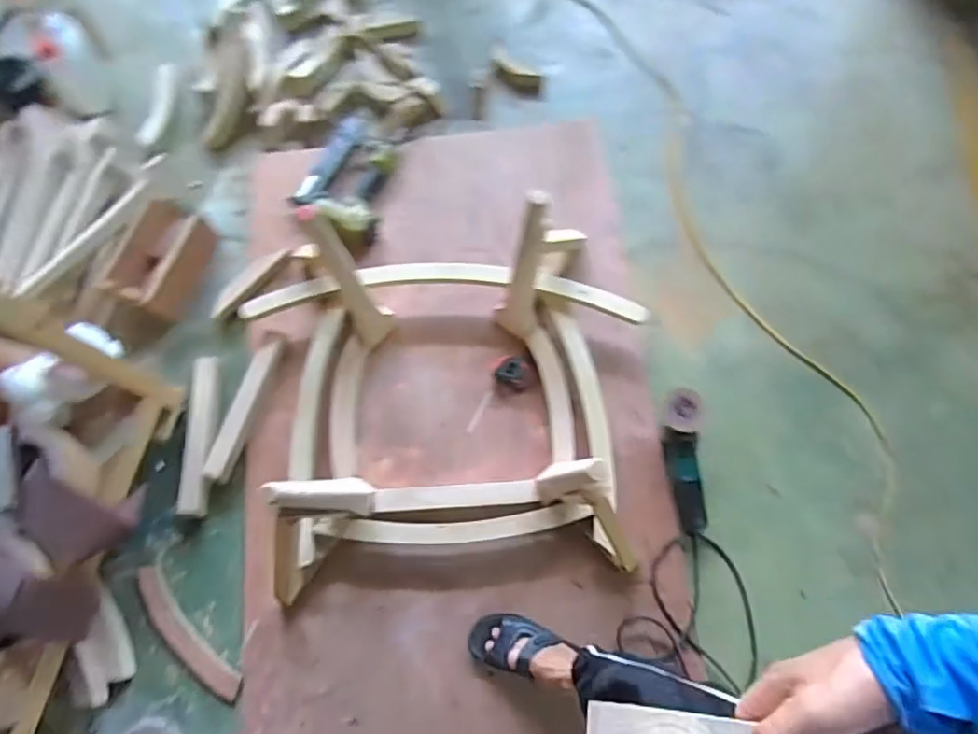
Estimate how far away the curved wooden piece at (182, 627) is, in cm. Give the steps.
Opposite edges: (137, 571), (235, 701)
Actual size: about 33.7 cm
Apparent size = sqrt((235 - 137)^2 + (701 - 571)^2) = 163 px
Focal length: about 610 px
Depth = focal length * actual size / apparent size = 610 * 33.7 / 163 = 126.1 cm
